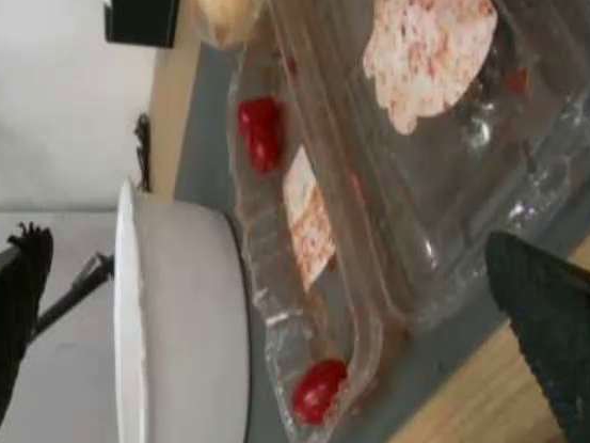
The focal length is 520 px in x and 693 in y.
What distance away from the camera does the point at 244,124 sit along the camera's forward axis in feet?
1.224

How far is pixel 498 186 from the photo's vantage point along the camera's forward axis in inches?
7.19

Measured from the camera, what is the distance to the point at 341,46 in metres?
0.274

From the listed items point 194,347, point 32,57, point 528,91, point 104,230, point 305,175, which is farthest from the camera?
point 104,230

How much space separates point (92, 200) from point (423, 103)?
101.5 centimetres

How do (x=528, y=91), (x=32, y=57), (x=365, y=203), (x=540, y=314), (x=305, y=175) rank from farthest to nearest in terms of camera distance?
(x=32, y=57)
(x=305, y=175)
(x=365, y=203)
(x=528, y=91)
(x=540, y=314)

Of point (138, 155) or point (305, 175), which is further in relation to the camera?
point (138, 155)

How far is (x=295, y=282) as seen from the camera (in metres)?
0.318

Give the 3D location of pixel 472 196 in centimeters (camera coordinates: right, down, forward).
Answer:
(6.2, -0.6, 19.4)

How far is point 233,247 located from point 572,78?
32.6cm

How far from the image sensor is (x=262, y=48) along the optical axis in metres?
0.379

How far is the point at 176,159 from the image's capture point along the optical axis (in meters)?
0.717

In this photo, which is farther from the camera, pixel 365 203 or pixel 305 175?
pixel 305 175

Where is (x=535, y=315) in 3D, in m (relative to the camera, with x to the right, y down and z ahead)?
(0.048, 0.014, 0.111)

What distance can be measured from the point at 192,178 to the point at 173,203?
0.157 m

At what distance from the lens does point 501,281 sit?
124 millimetres

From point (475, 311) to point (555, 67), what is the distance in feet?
0.250

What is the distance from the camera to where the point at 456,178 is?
0.200 metres

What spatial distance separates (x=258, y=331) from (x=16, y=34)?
2.121ft

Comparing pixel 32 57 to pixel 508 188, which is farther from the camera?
pixel 32 57

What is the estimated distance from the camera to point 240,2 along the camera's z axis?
0.374 meters

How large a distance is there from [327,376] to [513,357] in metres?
0.098

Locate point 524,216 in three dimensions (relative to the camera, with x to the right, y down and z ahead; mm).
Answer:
(71, -1, 173)
